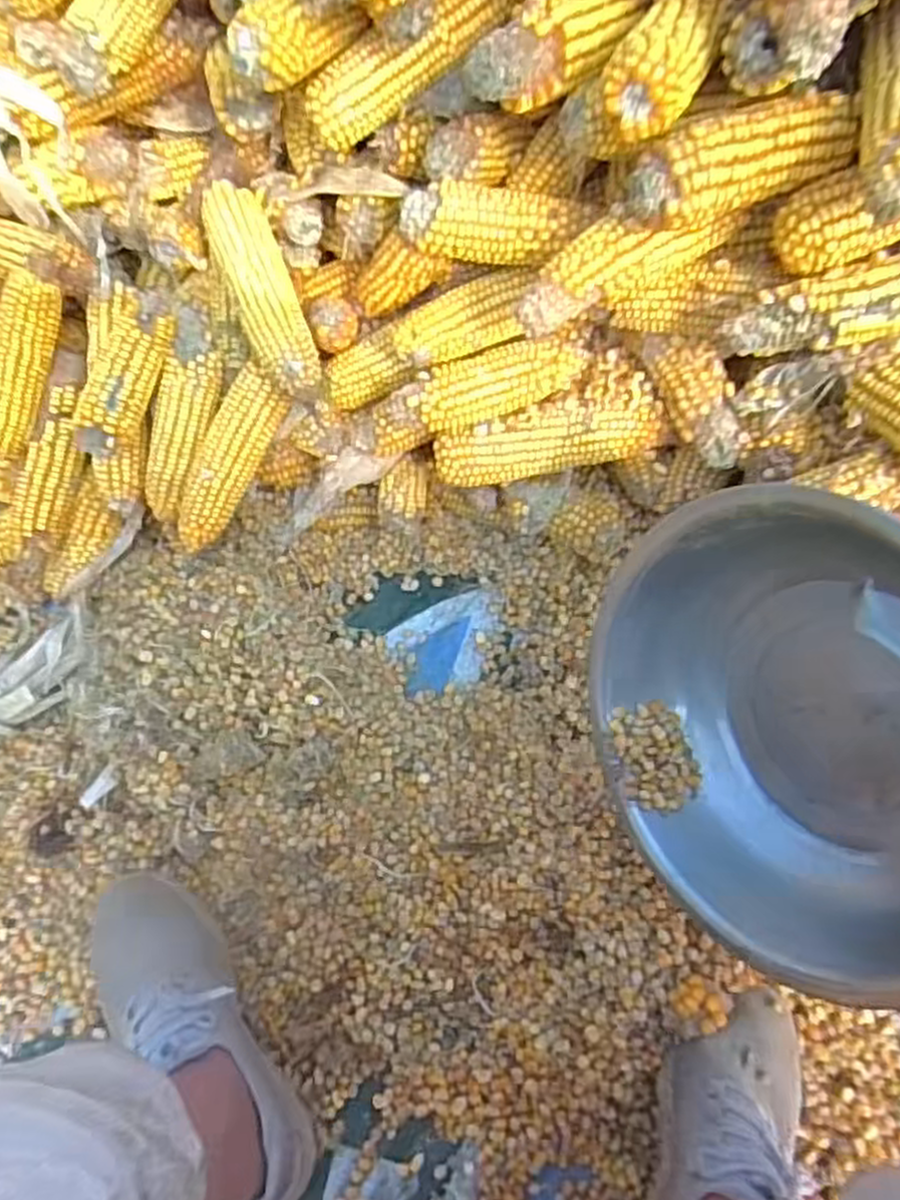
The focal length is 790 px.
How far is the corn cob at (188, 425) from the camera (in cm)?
66.8
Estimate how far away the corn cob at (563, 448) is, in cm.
61.0
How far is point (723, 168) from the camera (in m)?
0.443
